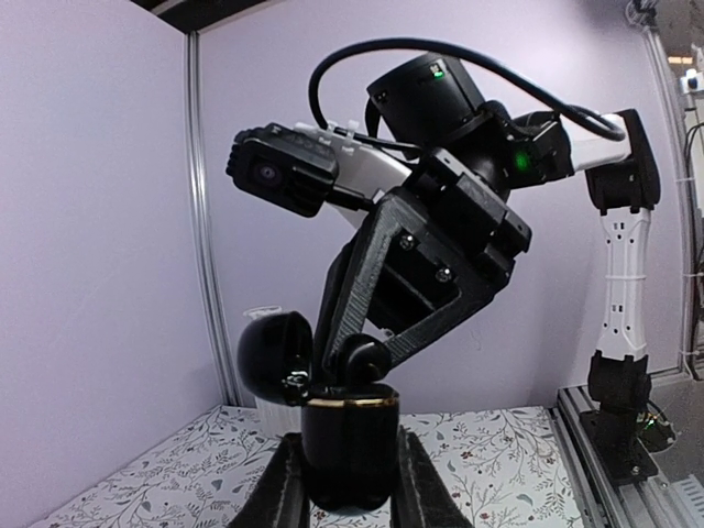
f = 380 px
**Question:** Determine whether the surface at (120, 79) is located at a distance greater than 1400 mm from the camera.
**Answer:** No

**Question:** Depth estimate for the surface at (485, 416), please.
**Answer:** ~603 mm

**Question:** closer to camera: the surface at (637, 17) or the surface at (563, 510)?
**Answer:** The surface at (563, 510)

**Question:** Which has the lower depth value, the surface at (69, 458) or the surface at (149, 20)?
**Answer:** The surface at (69, 458)

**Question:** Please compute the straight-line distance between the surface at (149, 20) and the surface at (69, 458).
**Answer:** ~899 mm

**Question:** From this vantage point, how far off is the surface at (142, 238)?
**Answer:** ~663 mm

